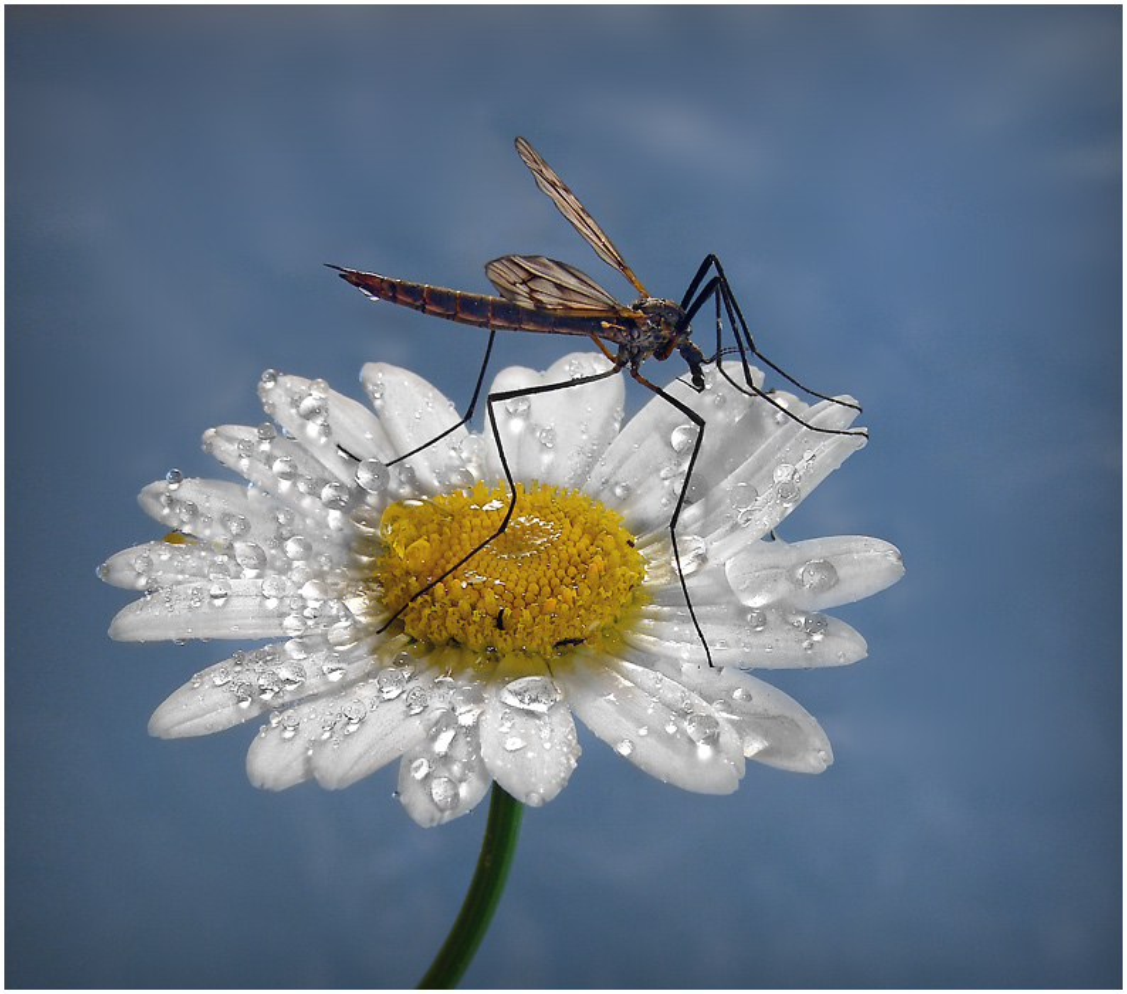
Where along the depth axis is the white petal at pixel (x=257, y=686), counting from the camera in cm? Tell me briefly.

About 8.3 cm.

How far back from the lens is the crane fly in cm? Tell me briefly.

I'd estimate 8.7 cm.

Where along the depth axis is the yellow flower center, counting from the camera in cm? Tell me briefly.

8.7 cm, roughly.

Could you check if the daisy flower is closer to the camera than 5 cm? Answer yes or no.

No

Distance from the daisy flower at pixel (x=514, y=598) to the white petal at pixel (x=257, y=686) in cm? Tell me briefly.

About 1.4 cm.

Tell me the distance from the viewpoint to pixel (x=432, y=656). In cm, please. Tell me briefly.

Close to 8.7 cm.

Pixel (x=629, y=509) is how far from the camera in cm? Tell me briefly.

9.7 cm.

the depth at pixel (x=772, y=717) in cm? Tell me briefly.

Pixel (x=772, y=717) sits about 8.0 cm away.

